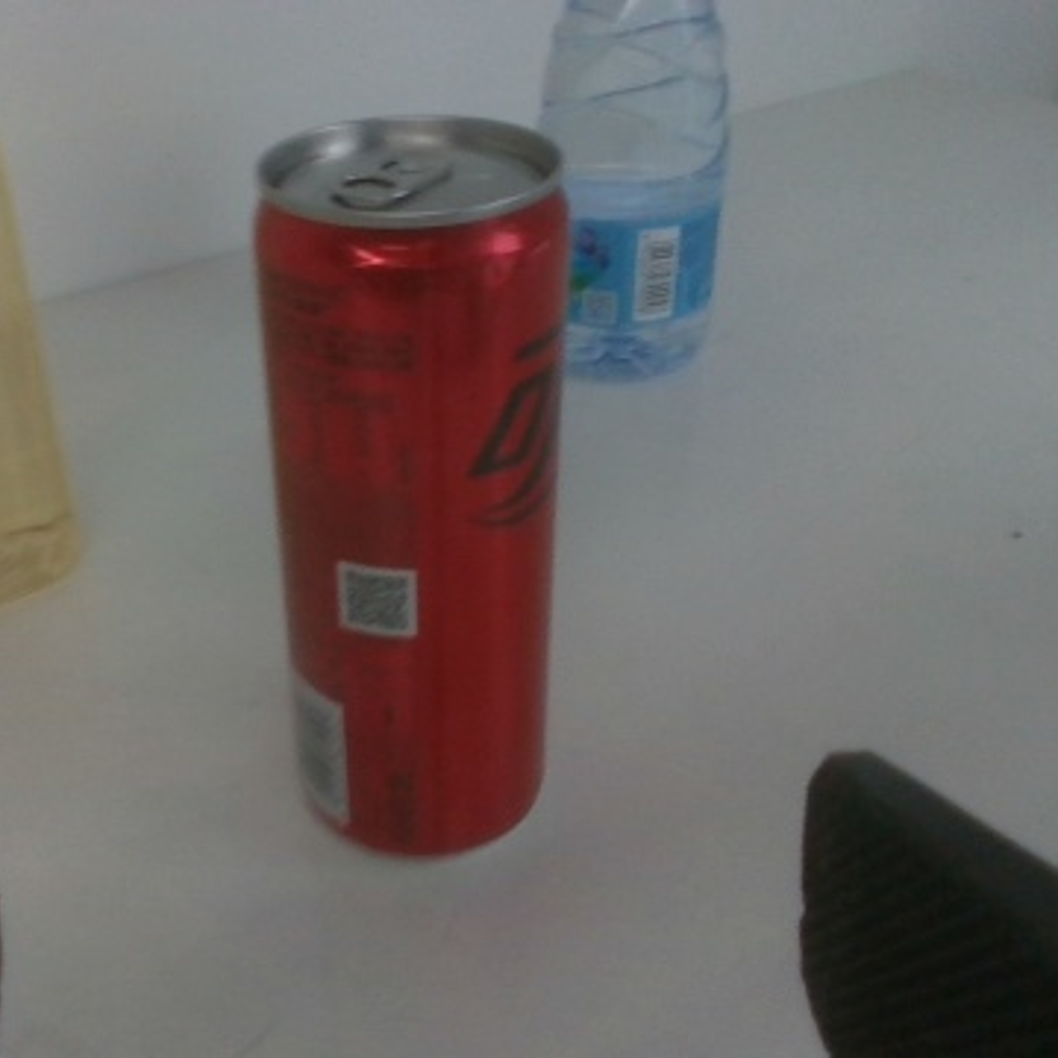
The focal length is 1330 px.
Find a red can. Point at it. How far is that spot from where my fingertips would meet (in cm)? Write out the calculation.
Where the fingertips would meet: at (405, 874), depth ≈ 11.9 cm
Red can: at (409, 216), depth ≈ 21.1 cm
Forward = object depth - fingertip depth = 21.1 - 11.9 = 9.2 cm
Right of the fingertips ≈ 0.4 cm
Down from the fingertips ≈ -8.0 cm
Total distance = sqrt(forward^2 + right^2 + down^2) = sqrt(9.2^2 + 0.4^2 + (-8.0)^2) = 12.2 cm
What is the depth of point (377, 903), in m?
0.288
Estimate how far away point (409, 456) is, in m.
0.231
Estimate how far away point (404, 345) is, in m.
0.218
